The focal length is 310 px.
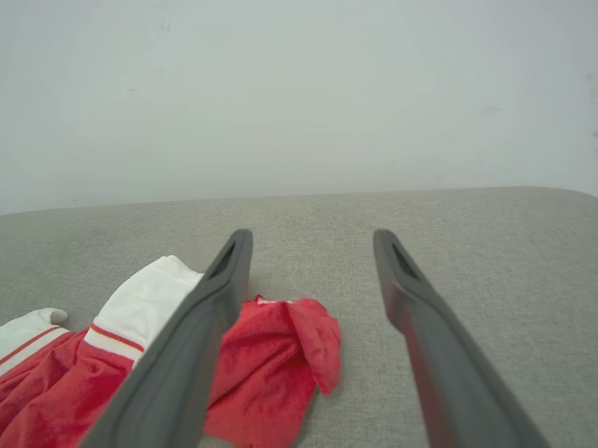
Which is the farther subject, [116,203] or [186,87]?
[116,203]

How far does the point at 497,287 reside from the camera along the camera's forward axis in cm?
26.9

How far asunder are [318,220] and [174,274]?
18.7 centimetres

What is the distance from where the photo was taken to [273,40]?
1.611 feet

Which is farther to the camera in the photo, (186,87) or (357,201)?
(186,87)

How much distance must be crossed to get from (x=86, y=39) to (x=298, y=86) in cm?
38.4

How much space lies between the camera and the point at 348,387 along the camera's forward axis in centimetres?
21.4

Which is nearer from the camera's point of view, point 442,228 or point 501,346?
point 501,346

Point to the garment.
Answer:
(278, 368)

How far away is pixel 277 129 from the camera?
57.2 centimetres

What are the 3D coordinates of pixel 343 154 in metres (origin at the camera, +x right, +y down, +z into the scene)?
(0.086, -0.136, 0.583)

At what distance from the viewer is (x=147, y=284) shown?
0.857 feet

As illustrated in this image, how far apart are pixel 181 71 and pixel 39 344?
468 mm

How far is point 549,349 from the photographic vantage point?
0.218m

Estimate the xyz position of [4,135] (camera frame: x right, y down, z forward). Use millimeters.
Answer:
(-648, -194, 658)

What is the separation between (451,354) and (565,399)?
0.212 meters

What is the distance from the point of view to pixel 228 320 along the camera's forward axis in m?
0.086

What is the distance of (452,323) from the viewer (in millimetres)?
71
